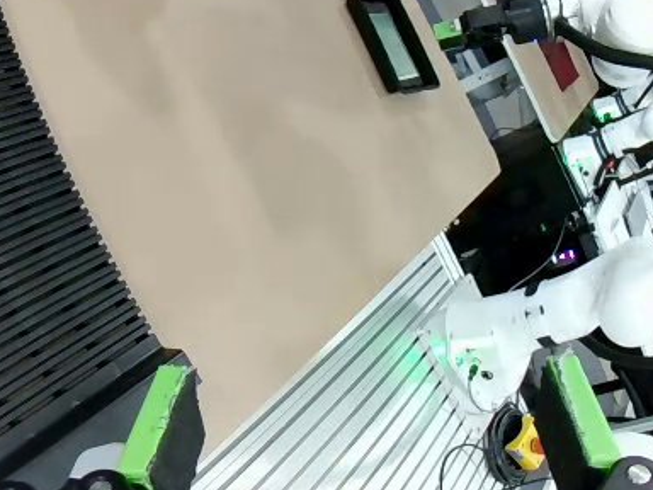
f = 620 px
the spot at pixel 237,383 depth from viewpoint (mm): 544
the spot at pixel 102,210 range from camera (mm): 493
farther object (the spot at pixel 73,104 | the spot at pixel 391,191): spot at pixel 391,191
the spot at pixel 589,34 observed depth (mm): 789
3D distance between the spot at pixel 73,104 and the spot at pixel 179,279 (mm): 179
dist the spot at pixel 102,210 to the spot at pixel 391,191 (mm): 435
